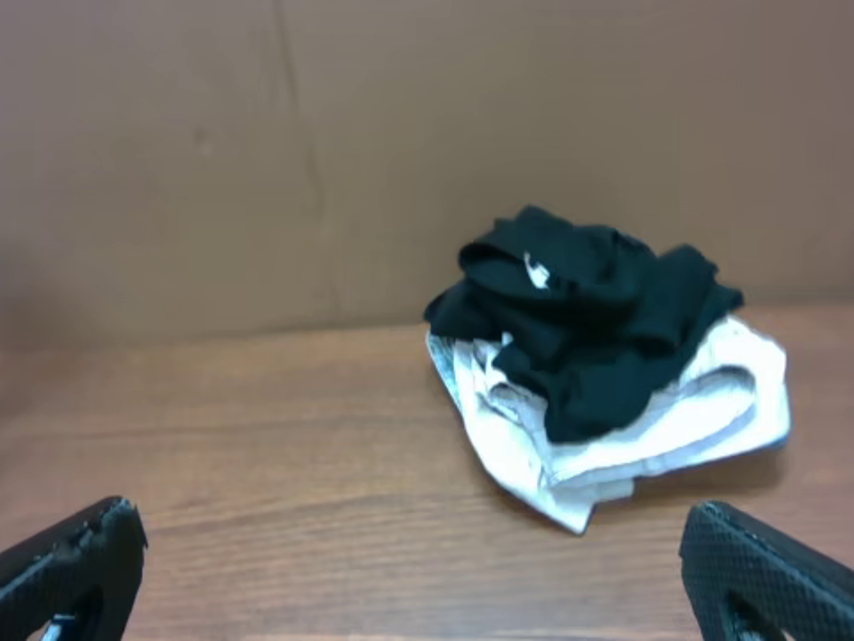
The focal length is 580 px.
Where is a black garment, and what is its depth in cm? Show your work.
Position in the image: (607, 330)
Edges: (495, 228), (666, 384)
Size in pixels = sqrt((666 - 495)^2 + (384 - 228)^2) = 231 px
Physical size: about 19.4 cm
Distance from the camera = focal length * physical size / size in pixels = 580 * 19.4 / 231 = 48.7 cm
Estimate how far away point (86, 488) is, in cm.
52.3
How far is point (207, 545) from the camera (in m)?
0.46
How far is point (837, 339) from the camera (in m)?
0.61
